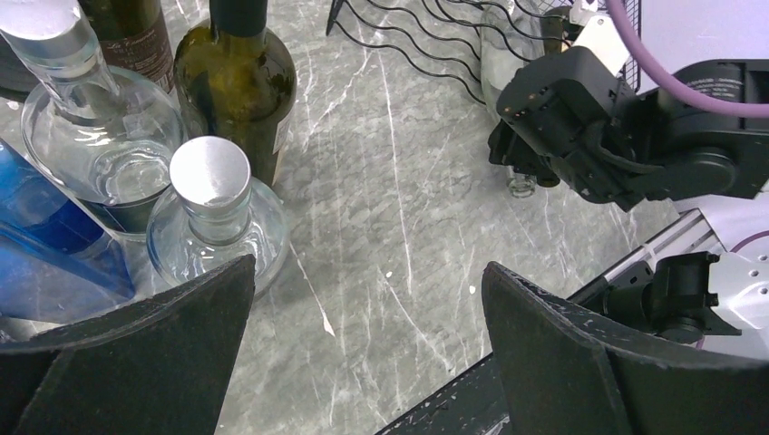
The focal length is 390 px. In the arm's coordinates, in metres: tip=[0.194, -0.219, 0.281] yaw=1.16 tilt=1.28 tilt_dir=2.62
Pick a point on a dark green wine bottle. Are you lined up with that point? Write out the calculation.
Dark green wine bottle: pixel (126, 22)
Where the gripper would land if lowered straight down: (279, 328)
Error right in the picture ~ -0.137 m
Error up in the picture ~ 0.168 m
Picture right, in the arm's axes = (cos(yaw), sin(yaw)) = (cos(1.16), sin(1.16)) = (0.399, 0.917)
Picture up, in the arm's axes = (-sin(yaw), cos(yaw)) = (-0.917, 0.399)
Move = error right * picture right + error up * picture up = -0.137 * (0.399, 0.917) + 0.168 * (-0.917, 0.399) = (-0.209, -0.059) m
New position = tip + move = (0.194, -0.219) + (-0.209, -0.059) = (-0.015, -0.278) m
Length of the move = sqrt((-0.209)**2 + (-0.059)**2) = 0.217 m
Lined up (within 0.02 m)? 0.217 >= 0.02, so no
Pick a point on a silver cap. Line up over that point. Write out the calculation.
Silver cap: pixel (209, 169)
Where the gripper would land if lowered straight down: (279, 328)
Error right in the picture ~ -0.064 m
Error up in the picture ~ 0.042 m
Picture right, in the arm's axes = (cos(yaw), sin(yaw)) = (cos(1.16), sin(1.16)) = (0.399, 0.917)
Picture up, in the arm's axes = (-sin(yaw), cos(yaw)) = (-0.917, 0.399)
Move = error right * picture right + error up * picture up = -0.064 * (0.399, 0.917) + 0.042 * (-0.917, 0.399) = (-0.064, -0.042) m
New position = tip + move = (0.194, -0.219) + (-0.064, -0.042) = (0.130, -0.261) m
Length of the move = sqrt((-0.064)**2 + (-0.042)**2) = 0.077 m
Lined up to begin with (within 0.02 m)? 0.077 >= 0.02, so no
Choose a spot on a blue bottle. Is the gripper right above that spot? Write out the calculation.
Blue bottle: pixel (65, 280)
Where the gripper would land if lowered straight down: (279, 328)
Error right in the picture ~ -0.141 m
Error up in the picture ~ 0.009 m
Picture right, in the arm's axes = (cos(yaw), sin(yaw)) = (cos(1.16), sin(1.16)) = (0.399, 0.917)
Picture up, in the arm's axes = (-sin(yaw), cos(yaw)) = (-0.917, 0.399)
Move = error right * picture right + error up * picture up = -0.141 * (0.399, 0.917) + 0.009 * (-0.917, 0.399) = (-0.065, -0.126) m
New position = tip + move = (0.194, -0.219) + (-0.065, -0.126) = (0.129, -0.345) m
Length of the move = sqrt((-0.065)**2 + (-0.126)**2) = 0.142 m
Lined up (within 0.02 m)? 0.142 >= 0.02, so no
